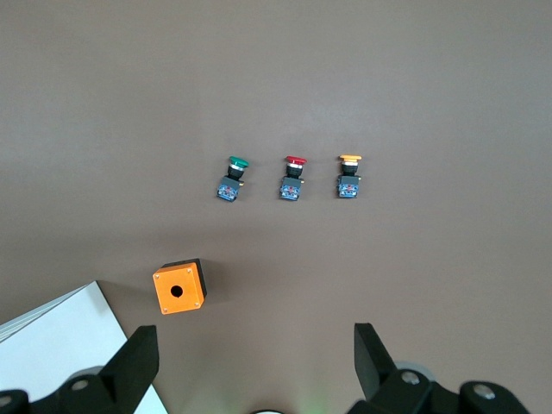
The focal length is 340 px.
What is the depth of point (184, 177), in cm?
63.5
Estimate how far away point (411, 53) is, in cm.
60.8
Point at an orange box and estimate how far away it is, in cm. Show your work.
Location: (178, 282)
Opposite edges: (175, 263), (185, 311)
Size in pixels = √((185 − 175)² + (311 − 263)²) = 49 px
Physical size ≈ 8.9 cm
Depth = focal length × physical size / size in pixels = 340 × 8.9 / 49 = 61.8 cm
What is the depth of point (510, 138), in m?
0.630
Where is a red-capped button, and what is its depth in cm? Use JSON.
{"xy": [294, 159], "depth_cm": 61.0}
